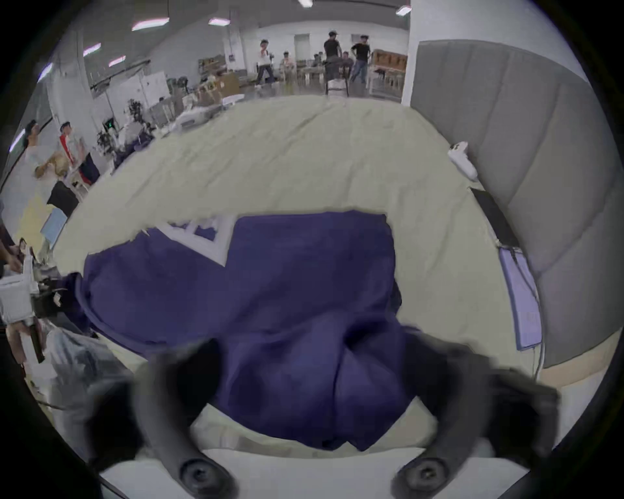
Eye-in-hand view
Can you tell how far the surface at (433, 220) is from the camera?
0.24m
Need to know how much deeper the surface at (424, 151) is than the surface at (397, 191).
0.09m
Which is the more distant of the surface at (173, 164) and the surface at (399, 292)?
The surface at (173, 164)
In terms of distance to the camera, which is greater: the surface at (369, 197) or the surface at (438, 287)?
The surface at (369, 197)
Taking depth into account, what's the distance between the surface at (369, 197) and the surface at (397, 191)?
0.06m
